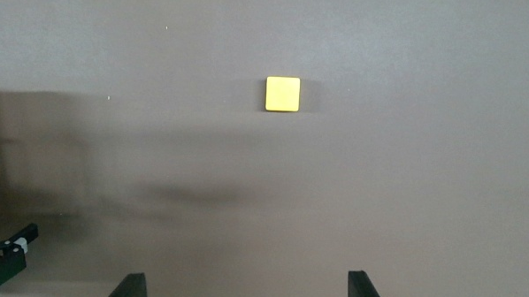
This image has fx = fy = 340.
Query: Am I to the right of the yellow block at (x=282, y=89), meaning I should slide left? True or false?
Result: False
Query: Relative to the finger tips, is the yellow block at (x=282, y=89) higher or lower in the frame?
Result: Higher
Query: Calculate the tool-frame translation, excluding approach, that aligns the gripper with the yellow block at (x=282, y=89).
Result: Right by 33 mm; up by 114 mm
